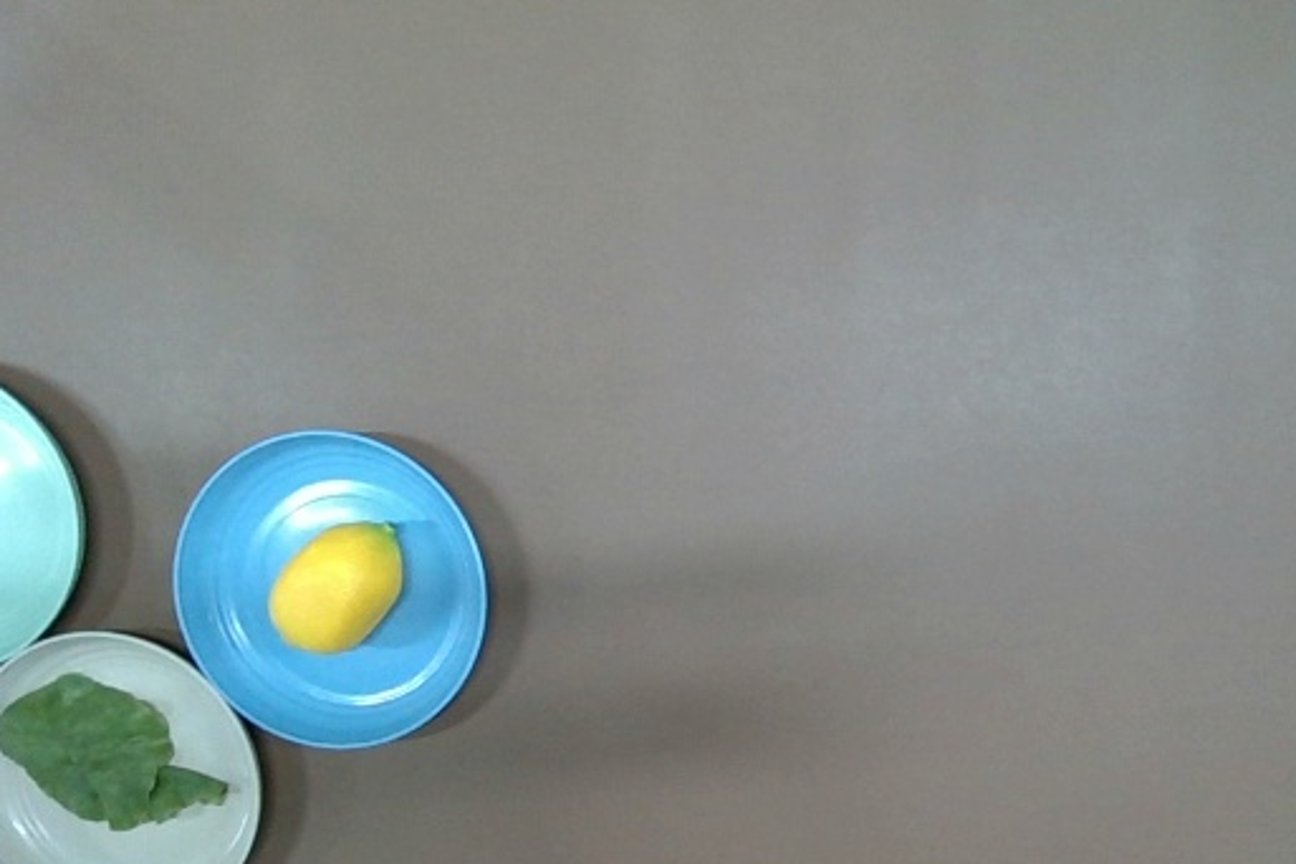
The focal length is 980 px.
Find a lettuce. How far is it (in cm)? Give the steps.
Pixel: (97, 749)
Edges: (37, 690), (171, 816)
Size in the image = sqrt((171 - 37)**2 + (816 - 690)**2) = 184 px
Real size ~ 11.8 cm
Distance = focal length * real size / size in the image = 980 * 11.8 / 184 = 62.8 cm
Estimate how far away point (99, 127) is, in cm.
59.6
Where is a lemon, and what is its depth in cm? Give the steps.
Pixel: (334, 587)
Edges: (286, 640), (395, 531)
Size in the image = sqrt((395 - 286)**2 + (640 - 531)**2) = 154 px
Real size ~ 8.7 cm
Distance = focal length * real size / size in the image = 980 * 8.7 / 154 = 55.4 cm
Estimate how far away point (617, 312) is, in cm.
59.1
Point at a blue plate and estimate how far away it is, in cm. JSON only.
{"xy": [433, 670], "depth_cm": 61.3}
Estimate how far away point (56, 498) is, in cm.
61.2
